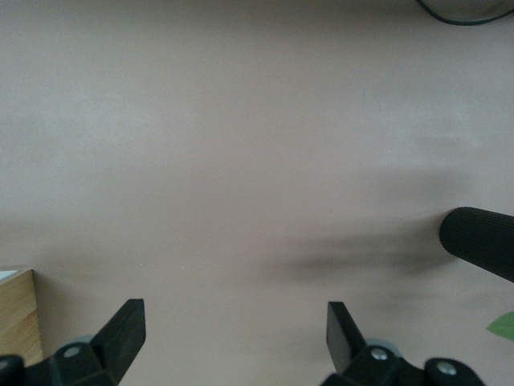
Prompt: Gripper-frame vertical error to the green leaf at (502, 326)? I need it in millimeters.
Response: 141 mm down

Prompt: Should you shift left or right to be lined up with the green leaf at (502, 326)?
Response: Right

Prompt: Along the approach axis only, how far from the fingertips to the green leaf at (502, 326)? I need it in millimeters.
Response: 225 mm

